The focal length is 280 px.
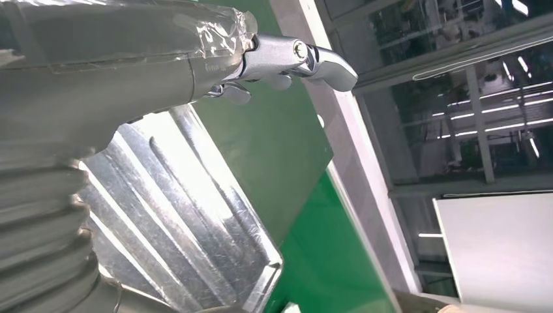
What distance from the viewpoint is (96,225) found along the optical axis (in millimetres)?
247

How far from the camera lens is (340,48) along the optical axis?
87.07 inches

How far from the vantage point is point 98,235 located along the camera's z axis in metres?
0.248

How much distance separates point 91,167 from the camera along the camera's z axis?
0.814 ft
